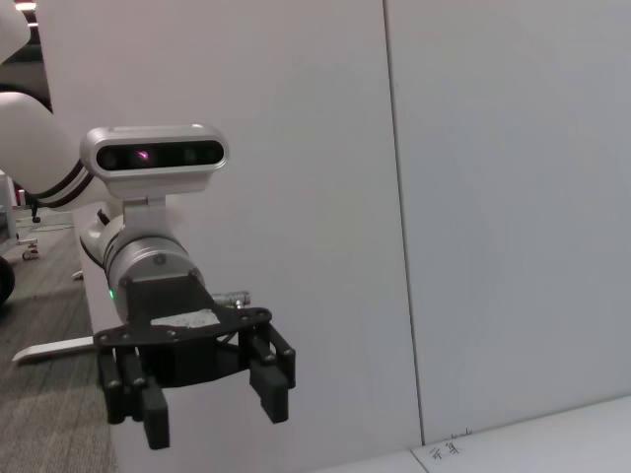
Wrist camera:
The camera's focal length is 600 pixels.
Could you tell me how far apart the spot at (456, 176) and the spot at (350, 27) really are? [centimeters] Number only.
23.4

Which sits in front relative to the camera, the spot at (512, 261) or the spot at (350, 27)?
spot at (350, 27)

Judging from the image, how far is the spot at (572, 142) from the spot at (606, 283)? [centimeters] Number only.
21.8

